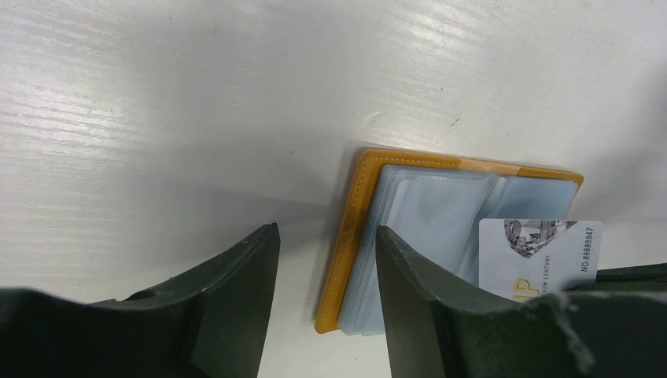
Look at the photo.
Compared with the fingertips, the pale credit card sits off to the side by 107 mm to the right.
